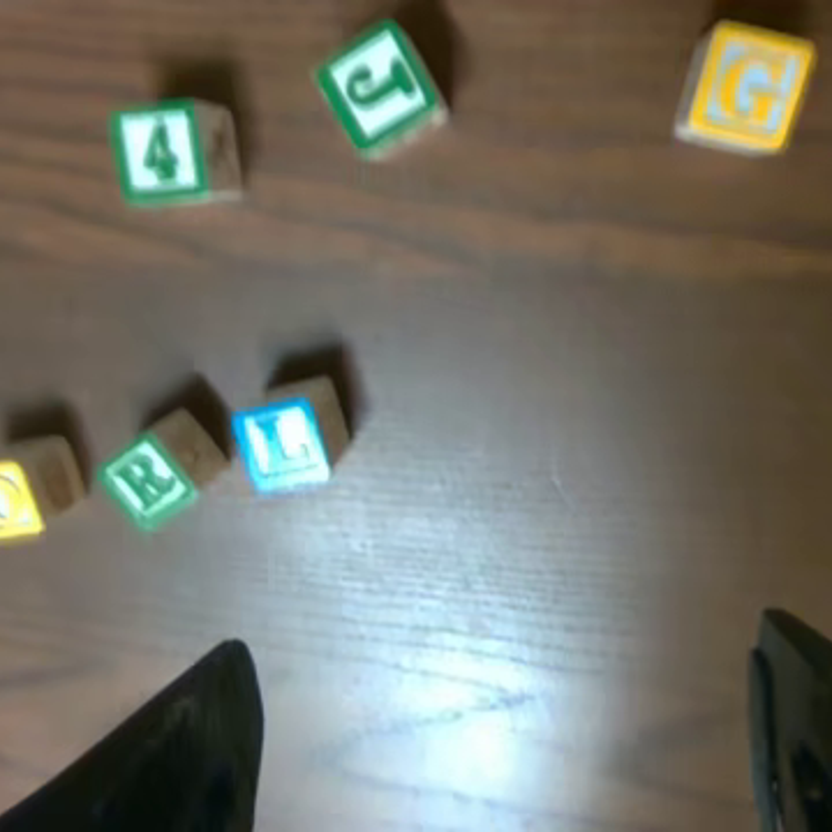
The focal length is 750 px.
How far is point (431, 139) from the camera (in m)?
0.263
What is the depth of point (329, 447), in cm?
27.0
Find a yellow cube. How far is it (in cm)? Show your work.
Position in the image: (754, 61)
Edge pixels: (690, 77), (798, 103)
Size in the image = √((798 - 690)² + (103 - 77)²) = 111 px
Real size ≈ 3.3 cm
Depth = focal length × real size / size in the image = 750 × 3.3 / 111 = 22.3 cm
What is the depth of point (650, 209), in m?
0.264
